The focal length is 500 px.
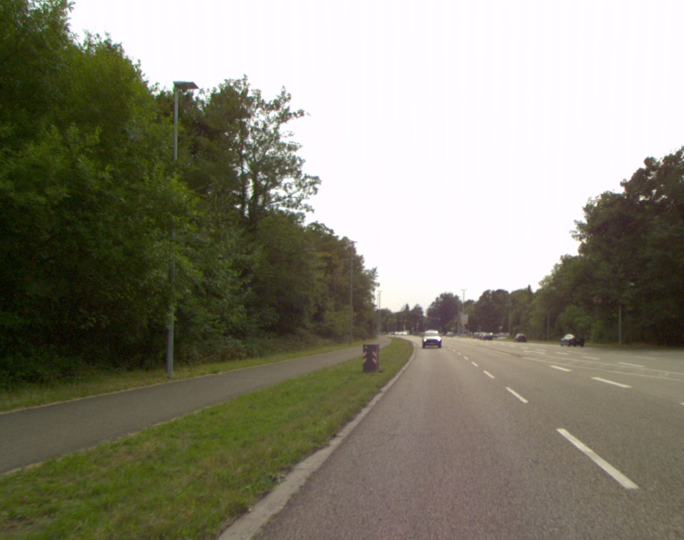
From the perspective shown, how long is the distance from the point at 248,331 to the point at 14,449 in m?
18.4

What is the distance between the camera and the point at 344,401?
11022 millimetres

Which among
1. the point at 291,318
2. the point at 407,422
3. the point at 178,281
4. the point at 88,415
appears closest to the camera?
the point at 407,422

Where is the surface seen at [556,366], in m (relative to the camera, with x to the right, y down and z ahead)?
(10.18, 4.47, 21.63)

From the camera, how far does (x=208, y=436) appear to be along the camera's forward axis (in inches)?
336

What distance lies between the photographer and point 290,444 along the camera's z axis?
718cm

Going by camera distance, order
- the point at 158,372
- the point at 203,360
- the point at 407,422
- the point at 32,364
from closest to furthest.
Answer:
1. the point at 407,422
2. the point at 32,364
3. the point at 158,372
4. the point at 203,360

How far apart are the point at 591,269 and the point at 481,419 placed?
39.4 metres

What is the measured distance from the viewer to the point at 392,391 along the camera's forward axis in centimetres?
1375

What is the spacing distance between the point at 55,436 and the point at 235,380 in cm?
797

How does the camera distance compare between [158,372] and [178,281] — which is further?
[178,281]

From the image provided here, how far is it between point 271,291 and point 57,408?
24.1 meters

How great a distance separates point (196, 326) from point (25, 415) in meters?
7.70

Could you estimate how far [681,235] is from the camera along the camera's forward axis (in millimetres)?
37335

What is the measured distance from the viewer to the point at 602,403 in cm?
1009

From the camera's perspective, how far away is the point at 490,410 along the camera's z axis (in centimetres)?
993

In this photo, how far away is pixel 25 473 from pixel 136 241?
779cm

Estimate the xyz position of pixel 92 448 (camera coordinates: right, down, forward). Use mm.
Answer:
(-3447, 2581, 7561)

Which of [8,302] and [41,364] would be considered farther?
[8,302]

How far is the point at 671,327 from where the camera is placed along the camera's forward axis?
4981cm

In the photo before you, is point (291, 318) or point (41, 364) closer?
point (41, 364)

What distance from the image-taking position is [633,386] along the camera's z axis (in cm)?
1304

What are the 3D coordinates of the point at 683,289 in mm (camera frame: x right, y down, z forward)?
(32430, 1561, 42016)
